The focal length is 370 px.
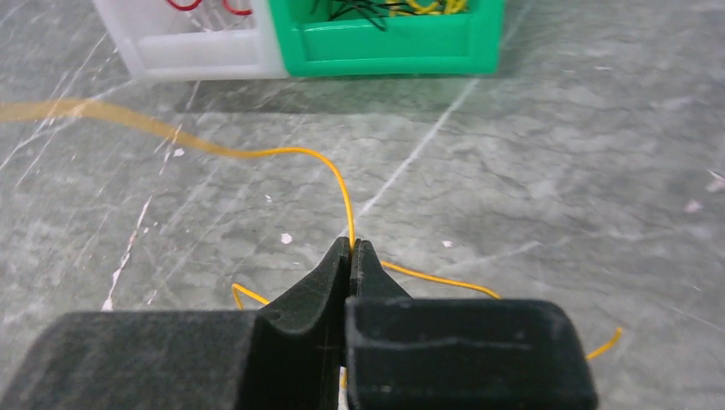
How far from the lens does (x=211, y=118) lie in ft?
0.883

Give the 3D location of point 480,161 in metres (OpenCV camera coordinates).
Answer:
(0.063, -0.024, 0.209)

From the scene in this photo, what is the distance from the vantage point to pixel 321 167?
0.236 meters

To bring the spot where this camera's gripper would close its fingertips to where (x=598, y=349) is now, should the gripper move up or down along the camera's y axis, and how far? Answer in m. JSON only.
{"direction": "down", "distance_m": 0.051}

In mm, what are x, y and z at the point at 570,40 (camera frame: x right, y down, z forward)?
(115, -93, 211)

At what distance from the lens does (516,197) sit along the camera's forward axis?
0.200 metres

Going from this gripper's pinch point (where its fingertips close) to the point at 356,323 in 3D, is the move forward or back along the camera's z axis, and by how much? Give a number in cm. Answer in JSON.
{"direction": "back", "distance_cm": 11.5}

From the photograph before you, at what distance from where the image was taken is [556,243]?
0.622 ft

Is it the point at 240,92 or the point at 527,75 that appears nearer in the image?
the point at 527,75

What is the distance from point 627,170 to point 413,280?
0.408 feet

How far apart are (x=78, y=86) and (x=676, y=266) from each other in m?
0.442

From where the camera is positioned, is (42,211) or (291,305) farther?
(42,211)

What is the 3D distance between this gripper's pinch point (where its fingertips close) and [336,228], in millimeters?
76

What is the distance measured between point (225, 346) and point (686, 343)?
21.2cm

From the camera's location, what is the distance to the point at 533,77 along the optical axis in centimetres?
21.2

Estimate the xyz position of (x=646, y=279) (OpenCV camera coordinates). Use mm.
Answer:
(133, 37, 176)

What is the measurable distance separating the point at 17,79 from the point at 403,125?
372 mm

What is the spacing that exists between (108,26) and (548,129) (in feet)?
0.914

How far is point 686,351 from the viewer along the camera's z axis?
0.166 m

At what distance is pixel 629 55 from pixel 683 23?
30mm

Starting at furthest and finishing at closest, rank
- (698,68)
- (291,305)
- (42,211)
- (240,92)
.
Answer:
(42,211) → (240,92) → (698,68) → (291,305)

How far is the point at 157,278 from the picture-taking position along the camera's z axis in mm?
252

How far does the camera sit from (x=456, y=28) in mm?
183

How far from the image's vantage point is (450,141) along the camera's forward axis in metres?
0.217

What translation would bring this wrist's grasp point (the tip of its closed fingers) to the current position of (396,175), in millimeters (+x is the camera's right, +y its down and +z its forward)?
(22, -35, 72)

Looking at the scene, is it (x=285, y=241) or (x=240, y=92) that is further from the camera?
(x=240, y=92)

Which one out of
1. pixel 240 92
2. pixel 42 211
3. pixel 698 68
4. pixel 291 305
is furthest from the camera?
pixel 42 211
